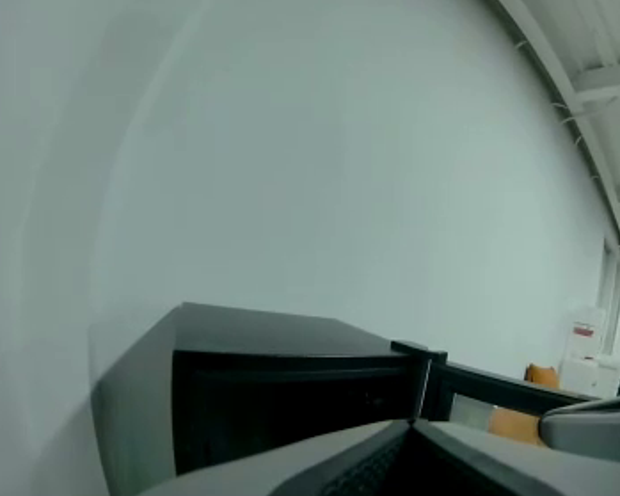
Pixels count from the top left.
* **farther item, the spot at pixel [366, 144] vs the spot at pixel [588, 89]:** The spot at pixel [588, 89].
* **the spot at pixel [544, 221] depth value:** 121.8 centimeters.
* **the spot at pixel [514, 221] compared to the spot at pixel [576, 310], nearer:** The spot at pixel [514, 221].
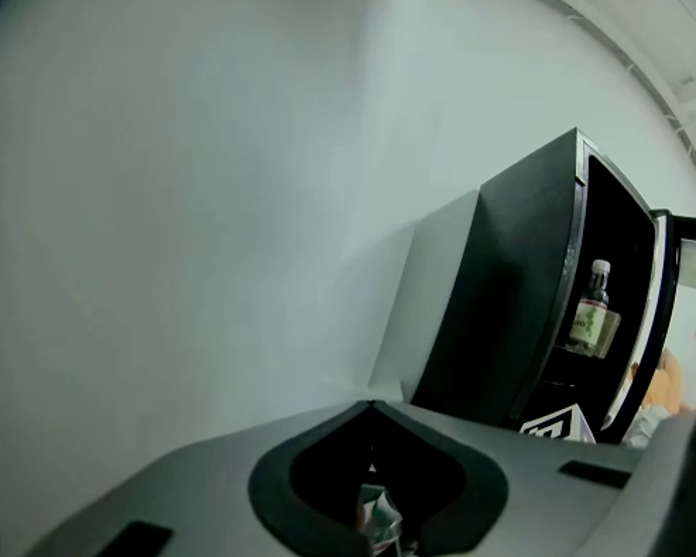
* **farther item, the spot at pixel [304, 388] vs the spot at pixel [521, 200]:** The spot at pixel [304, 388].
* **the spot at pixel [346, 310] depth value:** 52.3 centimeters.
